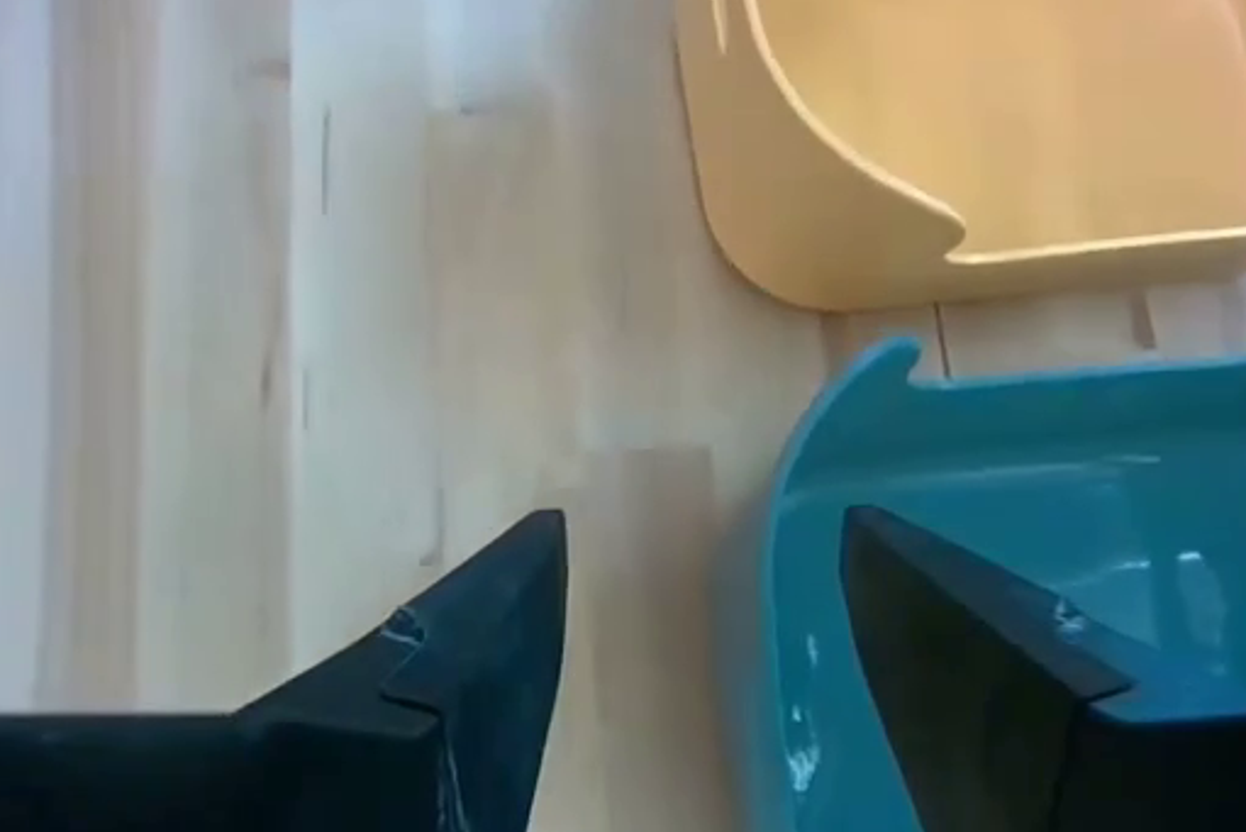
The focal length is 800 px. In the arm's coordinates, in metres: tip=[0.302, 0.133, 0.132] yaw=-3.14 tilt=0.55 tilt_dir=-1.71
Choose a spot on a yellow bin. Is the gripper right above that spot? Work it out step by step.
Yellow bin: at (976, 137)
Where the gripper would land: (640, 559)
Gap right in the image: about 0.125 m
Gap up in the image: about 0.156 m
Image right, in the arm's axes = (cos(yaw), sin(yaw)) = (cos(-3.14), sin(-3.14)) = (-1.000, -0.002)
Image up, in the arm's axes = (-sin(yaw), cos(yaw)) = (0.002, -1.000)
Move = gap right * image right + gap up * image up = 0.125 * (-1.000, -0.002) + 0.156 * (0.002, -1.000) = (-0.125, -0.156) m
New position = tip + move = (0.302, 0.133) + (-0.125, -0.156) = (0.177, -0.023) m
Length of the move = sqrt((-0.125)^2 + (-0.156)^2) = 0.200 m
Lined up (within 0.02 m)? 0.200 >= 0.02, so no
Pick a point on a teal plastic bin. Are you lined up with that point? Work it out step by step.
Teal plastic bin: at (1198, 494)
Where the gripper would land: (640, 559)
Gap right in the image: about 0.197 m
Gap up in the image: about 0.023 m
Image right, in the arm's axes = (cos(yaw), sin(yaw)) = (cos(-3.14), sin(-3.14)) = (-1.000, -0.002)
Image up, in the arm's axes = (-sin(yaw), cos(yaw)) = (0.002, -1.000)
Move = gap right * image right + gap up * image up = 0.197 * (-1.000, -0.002) + 0.023 * (0.002, -1.000) = (-0.197, -0.023) m
New position = tip + move = (0.302, 0.133) + (-0.197, -0.023) = (0.105, 0.110) m
Length of the move = sqrt((-0.197)^2 + (-0.023)^2) = 0.198 m
Lined up (within 0.02 m)? 0.198 >= 0.02, so no
